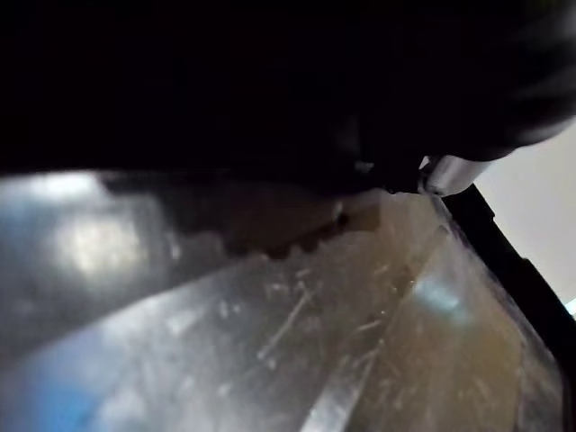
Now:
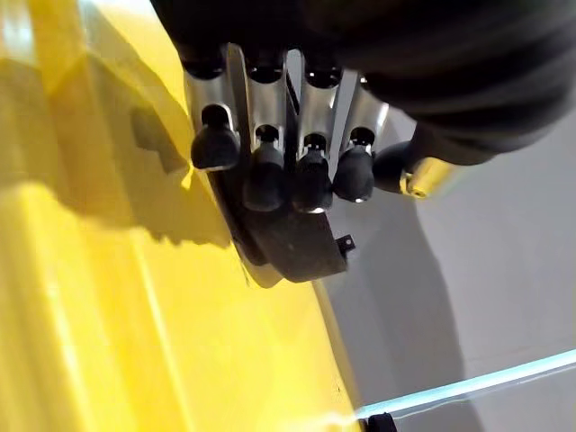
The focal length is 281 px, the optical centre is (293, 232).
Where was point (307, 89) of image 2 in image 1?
moved
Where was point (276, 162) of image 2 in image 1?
moved
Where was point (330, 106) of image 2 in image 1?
moved
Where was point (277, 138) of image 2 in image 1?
moved
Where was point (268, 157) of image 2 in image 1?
moved
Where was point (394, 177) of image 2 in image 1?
on the gripper
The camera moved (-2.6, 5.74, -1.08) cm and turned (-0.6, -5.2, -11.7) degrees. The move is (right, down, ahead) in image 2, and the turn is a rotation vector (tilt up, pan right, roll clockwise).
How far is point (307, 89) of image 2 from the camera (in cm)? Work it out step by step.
Same point in image 1: it moved, so can't triangulate
Depth ≈ 8.5 cm
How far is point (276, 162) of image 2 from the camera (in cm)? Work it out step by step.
Same point in image 1: it moved, so can't triangulate
Depth ≈ 10.6 cm
